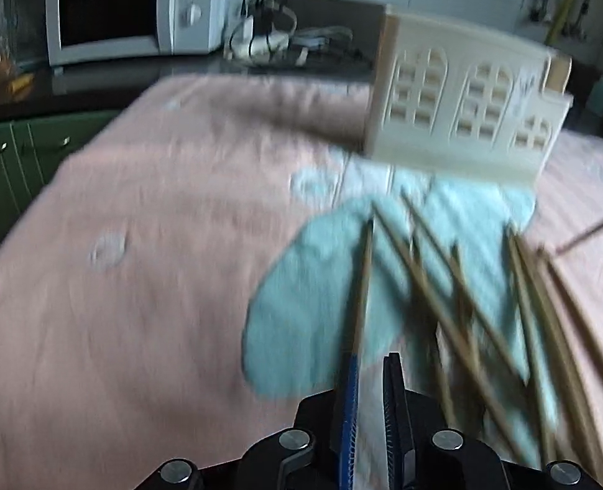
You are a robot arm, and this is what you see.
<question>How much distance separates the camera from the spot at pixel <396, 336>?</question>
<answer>0.204 m.</answer>
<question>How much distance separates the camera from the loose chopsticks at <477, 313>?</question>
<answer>0.207 m.</answer>
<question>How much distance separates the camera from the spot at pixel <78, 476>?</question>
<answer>0.130 m.</answer>
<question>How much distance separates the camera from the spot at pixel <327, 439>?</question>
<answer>0.075 m.</answer>
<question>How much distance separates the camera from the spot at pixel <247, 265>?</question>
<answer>0.238 m.</answer>
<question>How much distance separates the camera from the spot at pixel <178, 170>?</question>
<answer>0.321 m.</answer>
